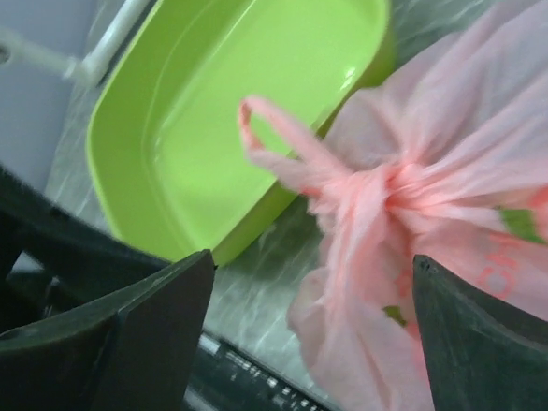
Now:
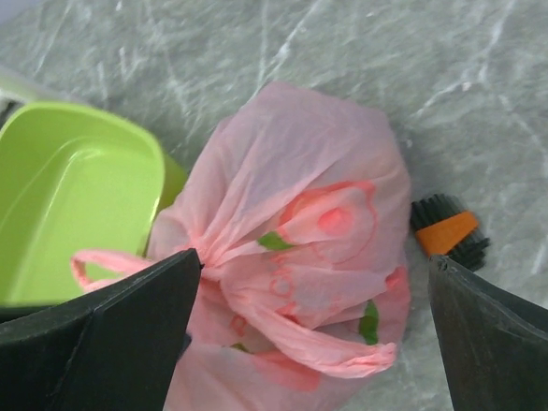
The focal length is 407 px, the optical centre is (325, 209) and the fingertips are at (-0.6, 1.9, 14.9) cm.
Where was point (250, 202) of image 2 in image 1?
[516, 154]
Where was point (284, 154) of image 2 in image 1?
out of view
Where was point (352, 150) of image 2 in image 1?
out of view
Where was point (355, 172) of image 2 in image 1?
out of view
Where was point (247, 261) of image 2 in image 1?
[464, 228]
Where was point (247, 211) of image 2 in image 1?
[506, 164]
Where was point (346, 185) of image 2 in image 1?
out of view
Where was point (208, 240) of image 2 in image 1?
[429, 176]
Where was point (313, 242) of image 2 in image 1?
out of view
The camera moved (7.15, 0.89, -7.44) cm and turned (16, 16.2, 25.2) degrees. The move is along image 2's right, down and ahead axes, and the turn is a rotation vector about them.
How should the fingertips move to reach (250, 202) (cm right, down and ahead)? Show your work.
In image 1: (516, 154)
Lens distortion: small
Corrected for the turn = (516, 154) rotated by (-16, -16.2, -25.2) degrees = (376, 220)
Shift in x = 376 - 250 = 126 px
Pixels from centre = 376 - 325 = 51 px
Depth = (focal length × move right - pixels from centre × move ahead) / shift = (407 × 7.15 - 51 × (-7.44)) / 126 = (2910.05 - (-379.44)) / 126 = 3289.49 / 126 = 26.1 cm
Right of the camera = (x - centre x) × depth / focal length = (250 - 325) × 26.1 / 407 = -4.8 cm
Down from the camera = (y - centre y) × depth / focal length = (202 - 209) × 26.1 / 407 = -0.4 cm
Offset = (right, down, depth) - fingertips = (-4.8, -0.4, 26.1) - (-0.6, 1.9, 14.9) = (-4.2, -2.3, 11.2) cm
Between the fingers? no
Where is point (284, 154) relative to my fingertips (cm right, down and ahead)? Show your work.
In image 1: out of view, so can't triangulate
Estimated depth ≈ 27.3 cm
Right of the camera = (x - centre x) × depth / focal length = (284 - 325) × 27.3 / 407 = -2.8 cm
Down from the camera = (y - centre y) × depth / focal length = (154 - 209) × 27.3 / 407 = -3.7 cm
Offset = (right, down, depth) - fingertips = (-2.8, -3.7, 27.3) - (-0.6, 1.9, 14.9) = (-2.2, -5.6, 12.4) cm
Between the fingers? no
